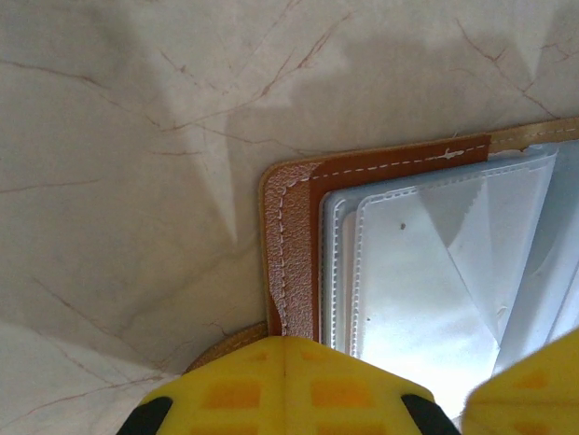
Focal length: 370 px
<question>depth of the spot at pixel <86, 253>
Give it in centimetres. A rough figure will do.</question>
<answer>7 cm.</answer>
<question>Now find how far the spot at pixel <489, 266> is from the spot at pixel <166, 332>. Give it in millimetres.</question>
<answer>88 mm.</answer>
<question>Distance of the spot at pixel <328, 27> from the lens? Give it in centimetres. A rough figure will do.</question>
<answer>7 cm.</answer>
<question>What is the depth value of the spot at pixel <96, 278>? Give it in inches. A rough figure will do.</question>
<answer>3 in.</answer>
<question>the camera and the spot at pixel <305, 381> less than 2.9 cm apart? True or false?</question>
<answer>False.</answer>
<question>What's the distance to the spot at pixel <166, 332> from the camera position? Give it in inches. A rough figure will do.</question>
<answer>3 in.</answer>
